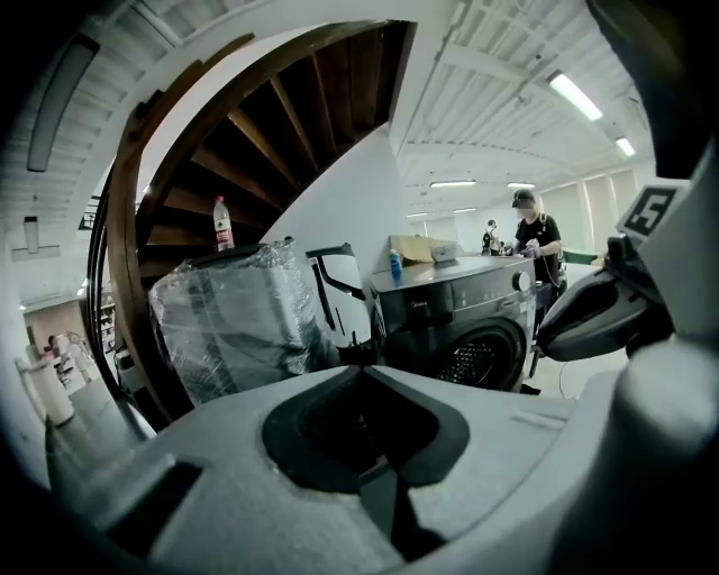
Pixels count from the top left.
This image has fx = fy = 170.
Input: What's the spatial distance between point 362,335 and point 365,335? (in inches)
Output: 1.2
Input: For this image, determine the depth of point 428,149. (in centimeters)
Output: 228.8
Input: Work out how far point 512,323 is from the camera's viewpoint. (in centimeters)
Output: 47.7
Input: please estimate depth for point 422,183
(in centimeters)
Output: 397.2
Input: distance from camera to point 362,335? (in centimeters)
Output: 139.2
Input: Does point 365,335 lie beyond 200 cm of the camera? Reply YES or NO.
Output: NO
